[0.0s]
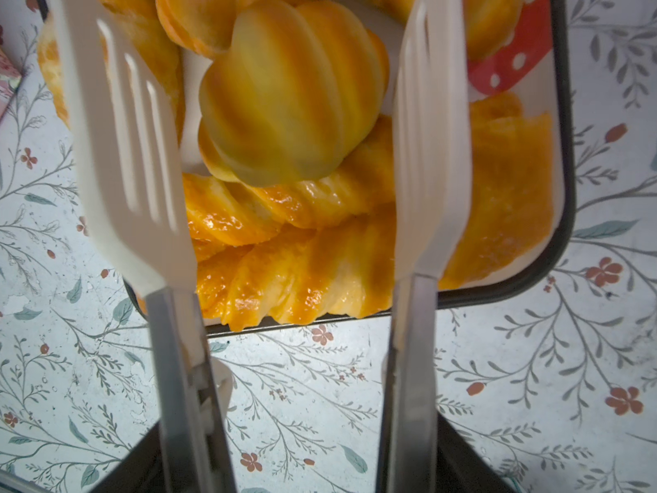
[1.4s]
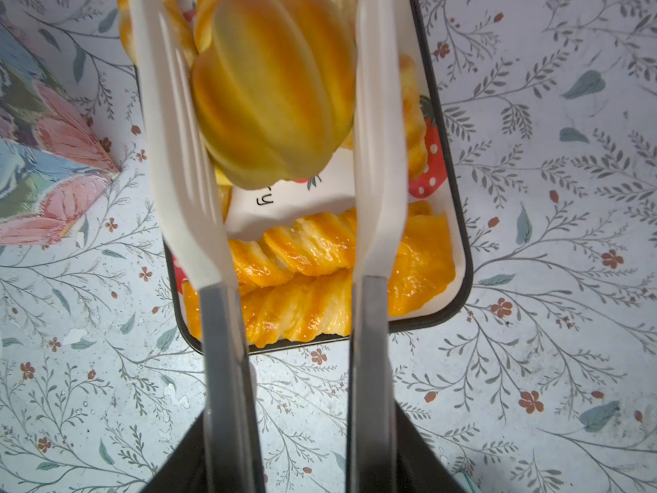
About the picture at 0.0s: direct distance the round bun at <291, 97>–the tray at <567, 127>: 0.132 meters.
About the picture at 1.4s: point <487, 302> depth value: 0.251 meters.
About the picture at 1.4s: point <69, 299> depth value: 0.275 meters.
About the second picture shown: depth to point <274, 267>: 0.223 meters.
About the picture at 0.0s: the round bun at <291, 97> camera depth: 0.093 meters.
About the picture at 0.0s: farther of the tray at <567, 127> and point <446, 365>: Point <446, 365>.
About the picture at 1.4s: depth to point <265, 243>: 0.229 meters.
